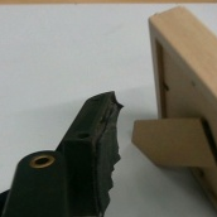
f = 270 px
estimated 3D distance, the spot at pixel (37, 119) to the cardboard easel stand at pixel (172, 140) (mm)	115
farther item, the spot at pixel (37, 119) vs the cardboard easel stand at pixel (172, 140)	spot at pixel (37, 119)
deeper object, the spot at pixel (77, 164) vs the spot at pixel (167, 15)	spot at pixel (167, 15)
